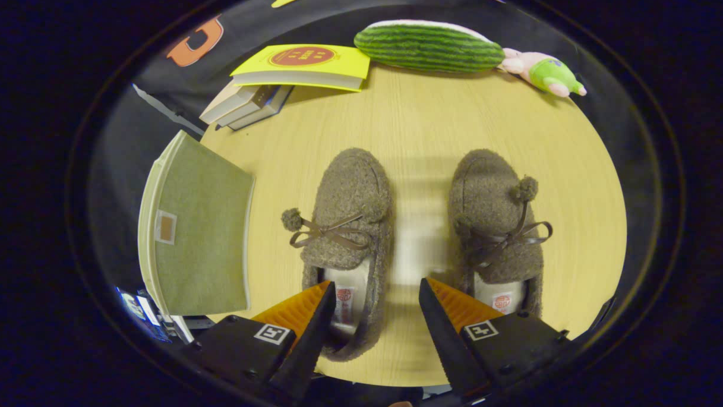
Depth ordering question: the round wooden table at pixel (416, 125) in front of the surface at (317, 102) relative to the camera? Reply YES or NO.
YES

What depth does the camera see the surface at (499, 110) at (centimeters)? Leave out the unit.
21.5

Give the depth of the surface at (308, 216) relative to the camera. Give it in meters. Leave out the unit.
0.247

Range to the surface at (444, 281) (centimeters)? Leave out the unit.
17.2

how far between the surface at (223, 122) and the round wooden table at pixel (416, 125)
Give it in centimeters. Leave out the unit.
45.7

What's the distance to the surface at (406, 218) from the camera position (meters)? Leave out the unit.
0.208

